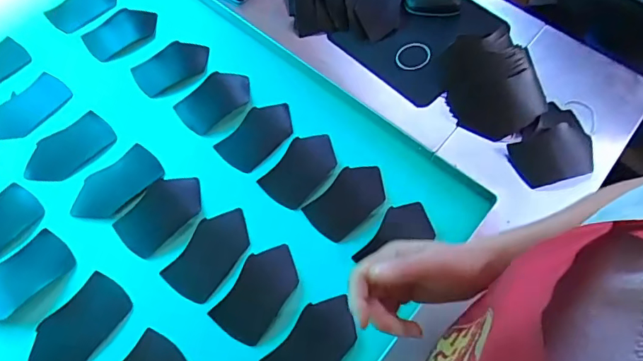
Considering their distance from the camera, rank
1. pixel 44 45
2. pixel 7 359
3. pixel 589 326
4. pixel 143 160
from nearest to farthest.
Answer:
pixel 589 326 → pixel 7 359 → pixel 143 160 → pixel 44 45

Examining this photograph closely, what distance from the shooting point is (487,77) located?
71.8 centimetres

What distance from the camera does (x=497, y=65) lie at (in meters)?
0.722

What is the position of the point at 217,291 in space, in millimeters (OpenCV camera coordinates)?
(-133, 142, 581)

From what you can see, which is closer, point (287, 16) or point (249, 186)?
point (249, 186)

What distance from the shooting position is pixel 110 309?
55.3 centimetres

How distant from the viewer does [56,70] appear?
28.27 inches

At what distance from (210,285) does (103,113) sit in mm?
321

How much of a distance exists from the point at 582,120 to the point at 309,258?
0.488 meters

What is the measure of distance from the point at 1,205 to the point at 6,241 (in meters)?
0.058

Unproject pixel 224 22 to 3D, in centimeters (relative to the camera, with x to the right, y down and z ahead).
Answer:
(-17.4, -28.2, 80.3)

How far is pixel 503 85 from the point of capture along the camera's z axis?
2.330 feet

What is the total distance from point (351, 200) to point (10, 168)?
1.616 ft

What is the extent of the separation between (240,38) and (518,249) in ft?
1.942

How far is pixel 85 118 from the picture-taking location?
67.8cm

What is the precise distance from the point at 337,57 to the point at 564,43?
0.397m

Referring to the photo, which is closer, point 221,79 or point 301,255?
point 301,255

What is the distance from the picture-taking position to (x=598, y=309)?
9.31 inches

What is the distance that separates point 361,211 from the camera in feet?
2.118

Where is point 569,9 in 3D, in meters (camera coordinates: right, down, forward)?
(0.589, -0.408, 1.109)

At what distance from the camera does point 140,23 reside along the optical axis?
0.785m

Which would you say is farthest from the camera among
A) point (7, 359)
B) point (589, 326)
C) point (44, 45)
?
point (44, 45)

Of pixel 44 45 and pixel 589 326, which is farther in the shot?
pixel 44 45
